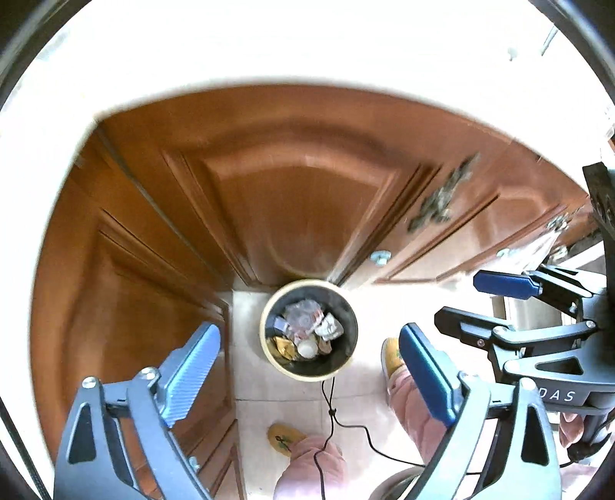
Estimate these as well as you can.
Input: What's the spatial distance between the spot at pixel (208, 159) and the round bin near (265, 327) (inches)?
Output: approx 16.4 in
Input: What's the distance between the spot at pixel (138, 350) and the spot at pixel (416, 114) (inches)?
Output: About 13.6 in apart.
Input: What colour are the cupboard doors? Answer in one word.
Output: Brown
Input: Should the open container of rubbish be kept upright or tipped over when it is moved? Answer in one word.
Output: Upright
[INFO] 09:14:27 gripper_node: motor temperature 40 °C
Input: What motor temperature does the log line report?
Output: The log line reports a motor temperature of 40 °C.
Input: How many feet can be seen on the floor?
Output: Two feet can be seen on the floor.
Input: What's the range from the camera to the spot at pixel (138, 350) (inches)?
Output: It's 8.0 in away.
